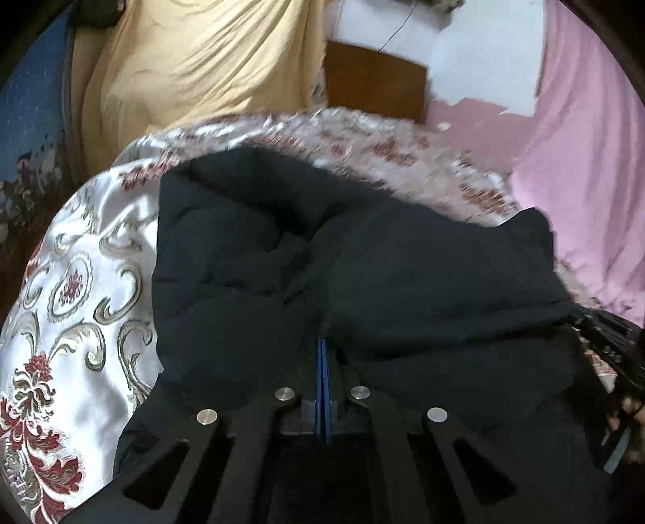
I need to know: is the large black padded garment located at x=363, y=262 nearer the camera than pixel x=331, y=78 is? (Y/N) Y
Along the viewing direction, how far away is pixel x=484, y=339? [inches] It's 4.4 inches away.
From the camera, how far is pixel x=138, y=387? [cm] Roughly 13.7 centimetres from the viewpoint.
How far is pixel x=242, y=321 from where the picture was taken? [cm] Depth: 13.9 centimetres.
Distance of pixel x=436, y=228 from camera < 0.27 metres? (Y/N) Y
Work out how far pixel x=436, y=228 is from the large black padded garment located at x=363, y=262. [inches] They're about 2.5 inches apart.
